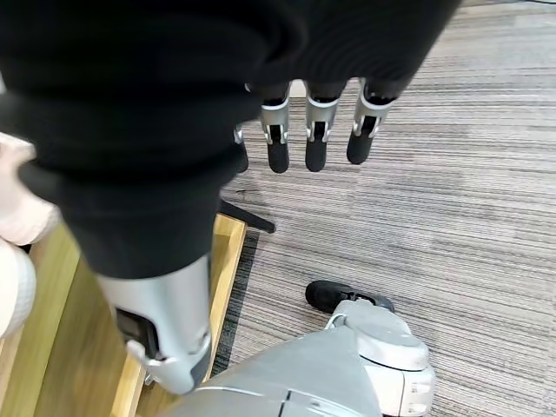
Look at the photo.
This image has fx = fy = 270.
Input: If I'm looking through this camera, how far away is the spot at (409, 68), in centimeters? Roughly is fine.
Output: Depth: 7 centimeters.
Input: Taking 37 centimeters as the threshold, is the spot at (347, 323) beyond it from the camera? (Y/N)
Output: N.
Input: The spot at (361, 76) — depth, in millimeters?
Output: The camera is 69 millimeters from the spot at (361, 76).
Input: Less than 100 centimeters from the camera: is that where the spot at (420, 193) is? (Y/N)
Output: Y.
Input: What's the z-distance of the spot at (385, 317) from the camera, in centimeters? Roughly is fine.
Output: 33 centimeters from the camera.
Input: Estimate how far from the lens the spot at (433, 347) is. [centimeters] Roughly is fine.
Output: Maybe 51 centimeters.
